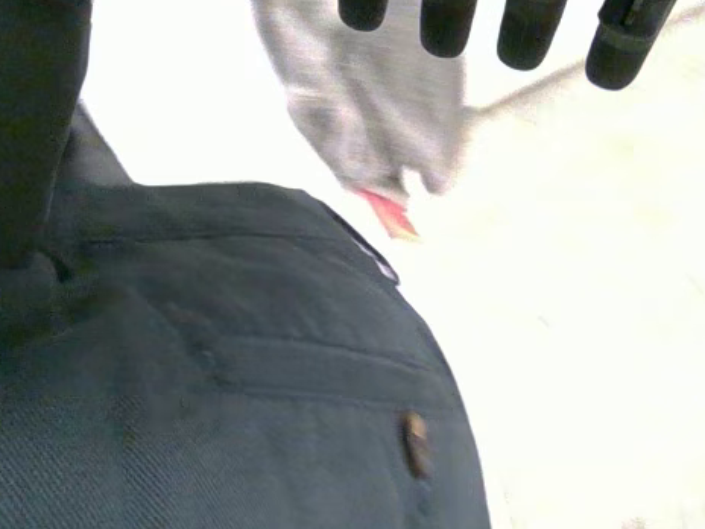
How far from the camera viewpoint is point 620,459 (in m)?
0.585

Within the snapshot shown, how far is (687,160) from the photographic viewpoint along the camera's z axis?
696 mm

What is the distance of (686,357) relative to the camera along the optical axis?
0.600 metres

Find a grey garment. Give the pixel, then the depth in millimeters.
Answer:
(373, 93), 490 millimeters

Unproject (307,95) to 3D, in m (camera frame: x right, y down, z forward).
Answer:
(-0.034, -0.126, 0.446)

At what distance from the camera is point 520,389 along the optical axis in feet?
2.188

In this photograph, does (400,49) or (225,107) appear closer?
(225,107)

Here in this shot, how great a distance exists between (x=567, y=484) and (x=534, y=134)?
45.8cm

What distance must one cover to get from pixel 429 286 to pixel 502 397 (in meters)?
0.151

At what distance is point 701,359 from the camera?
592 mm

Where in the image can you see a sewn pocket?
(310, 367)

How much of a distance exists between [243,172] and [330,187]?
125mm

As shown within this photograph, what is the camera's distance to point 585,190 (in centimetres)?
74.5

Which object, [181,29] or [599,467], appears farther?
[599,467]

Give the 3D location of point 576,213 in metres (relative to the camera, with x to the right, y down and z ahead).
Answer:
(0.273, -0.062, 0.736)

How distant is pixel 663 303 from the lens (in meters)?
0.635

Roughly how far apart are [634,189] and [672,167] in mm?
47

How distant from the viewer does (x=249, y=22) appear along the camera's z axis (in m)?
0.479

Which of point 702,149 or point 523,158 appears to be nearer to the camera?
point 702,149
